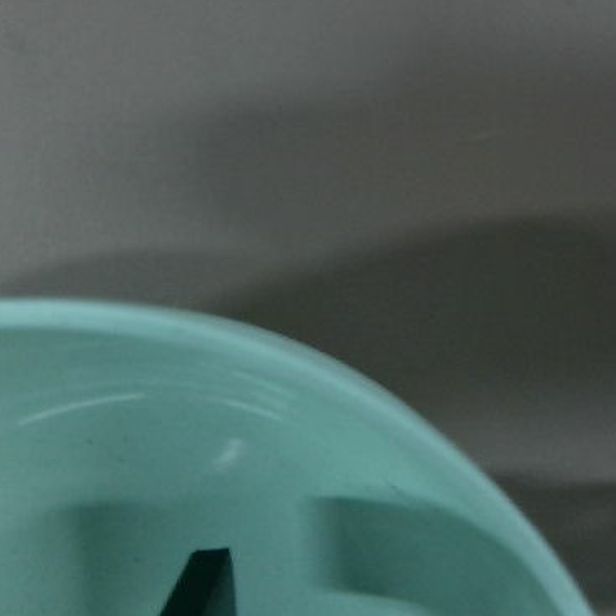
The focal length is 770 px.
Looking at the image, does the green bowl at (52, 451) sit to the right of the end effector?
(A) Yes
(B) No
B
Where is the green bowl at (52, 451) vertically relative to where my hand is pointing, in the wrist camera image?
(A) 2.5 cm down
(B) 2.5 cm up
B
